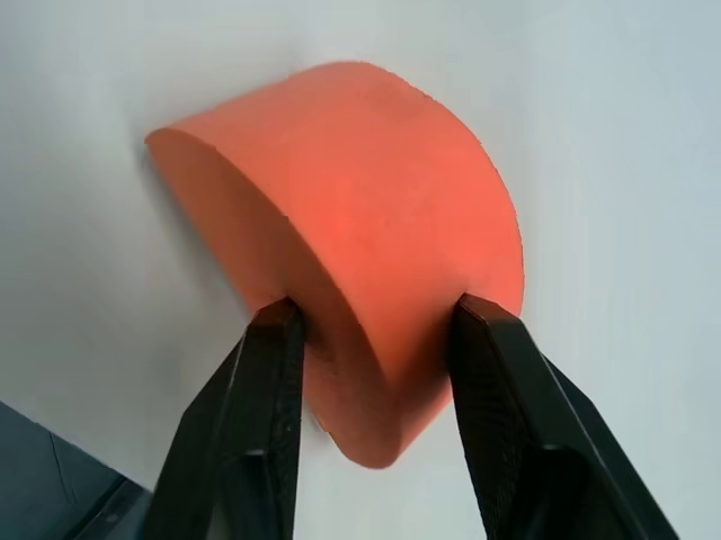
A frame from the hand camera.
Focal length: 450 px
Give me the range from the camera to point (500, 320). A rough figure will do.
about 8 centimeters
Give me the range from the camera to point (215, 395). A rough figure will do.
about 6 centimeters
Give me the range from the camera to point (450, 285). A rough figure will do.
about 8 centimeters
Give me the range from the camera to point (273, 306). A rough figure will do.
about 8 centimeters
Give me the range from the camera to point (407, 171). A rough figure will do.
about 8 centimeters
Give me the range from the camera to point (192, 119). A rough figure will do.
about 9 centimeters
